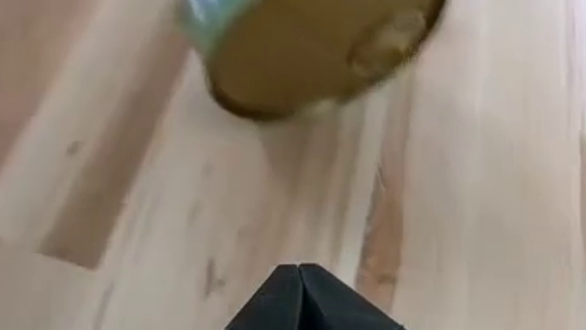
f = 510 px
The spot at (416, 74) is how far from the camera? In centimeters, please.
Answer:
24.3 centimeters
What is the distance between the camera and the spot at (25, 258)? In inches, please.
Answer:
6.3 inches
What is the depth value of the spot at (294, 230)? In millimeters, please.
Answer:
190 millimeters
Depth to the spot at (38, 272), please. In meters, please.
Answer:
0.159 meters
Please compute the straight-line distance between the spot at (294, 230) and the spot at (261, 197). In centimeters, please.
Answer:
1.8 centimeters
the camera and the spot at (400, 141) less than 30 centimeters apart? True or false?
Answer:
true
